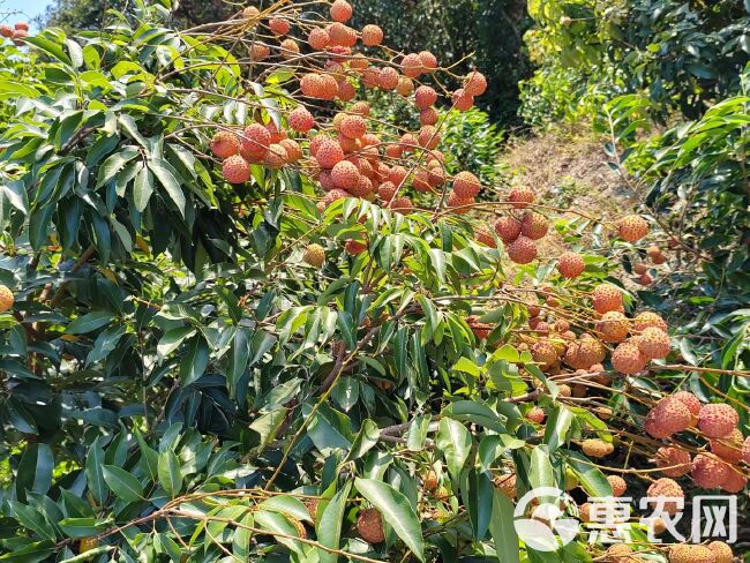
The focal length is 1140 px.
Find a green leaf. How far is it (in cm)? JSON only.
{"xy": [96, 471], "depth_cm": 93.4}
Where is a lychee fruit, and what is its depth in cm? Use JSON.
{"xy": [667, 418], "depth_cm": 88.0}
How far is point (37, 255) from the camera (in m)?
1.172
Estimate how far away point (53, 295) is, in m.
1.227
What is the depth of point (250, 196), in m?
1.172
